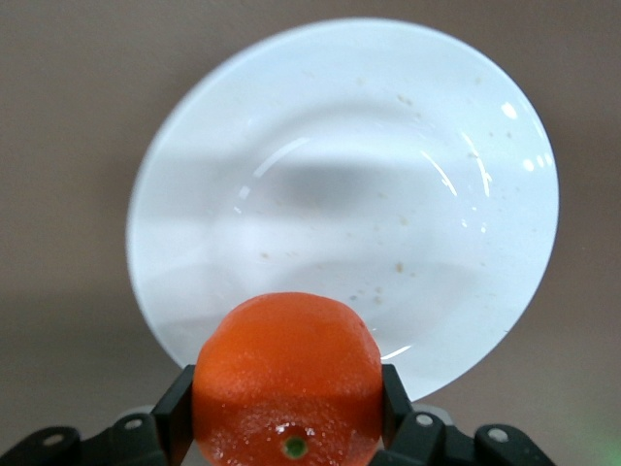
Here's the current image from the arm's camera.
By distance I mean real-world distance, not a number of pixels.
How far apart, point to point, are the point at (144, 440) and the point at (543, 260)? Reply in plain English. Close to 0.221 meters.
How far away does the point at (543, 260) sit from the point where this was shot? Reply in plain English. The camera is 0.220 meters from the point at (543, 260).
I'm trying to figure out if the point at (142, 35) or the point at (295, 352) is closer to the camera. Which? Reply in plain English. the point at (295, 352)
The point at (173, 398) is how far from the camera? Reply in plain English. Depth: 0.128 meters.
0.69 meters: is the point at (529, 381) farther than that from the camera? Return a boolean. False
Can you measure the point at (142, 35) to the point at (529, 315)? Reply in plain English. Around 0.304 meters, point to point.
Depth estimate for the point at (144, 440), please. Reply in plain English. About 0.103 meters from the camera.
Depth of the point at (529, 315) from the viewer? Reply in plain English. Around 0.279 meters.
